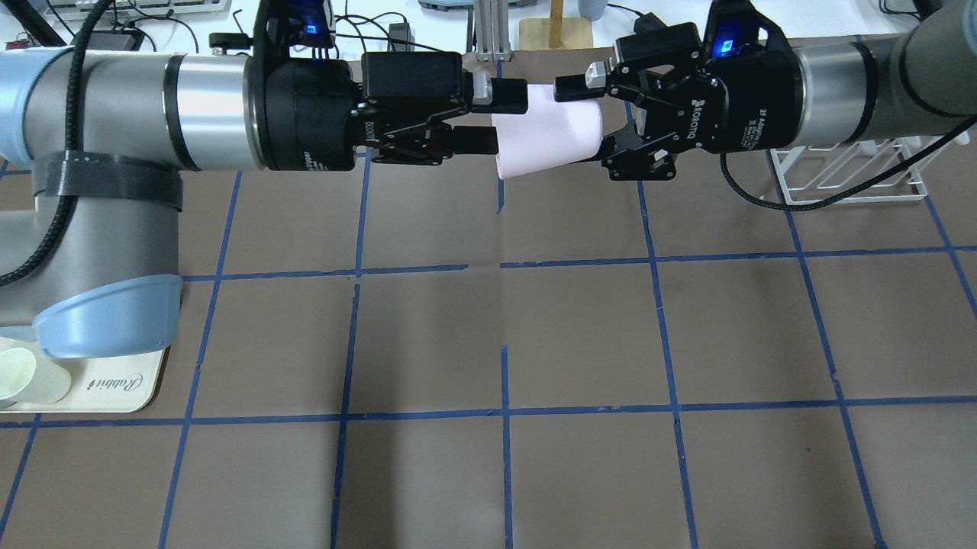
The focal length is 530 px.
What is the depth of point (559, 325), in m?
0.835
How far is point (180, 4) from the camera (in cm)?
127.9
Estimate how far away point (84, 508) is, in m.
0.766
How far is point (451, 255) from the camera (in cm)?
89.7
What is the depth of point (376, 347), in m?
0.837
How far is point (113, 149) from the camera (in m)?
0.316
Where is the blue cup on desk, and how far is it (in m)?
(590, 10), 1.181 m
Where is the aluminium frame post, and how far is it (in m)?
(491, 17), 0.974 m
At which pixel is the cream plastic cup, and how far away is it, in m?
(17, 365), 0.804 m
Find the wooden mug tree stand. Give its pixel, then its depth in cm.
(554, 31), 114.1 cm
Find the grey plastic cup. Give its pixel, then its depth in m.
(52, 382), 0.797 m
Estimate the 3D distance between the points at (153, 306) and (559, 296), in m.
0.620
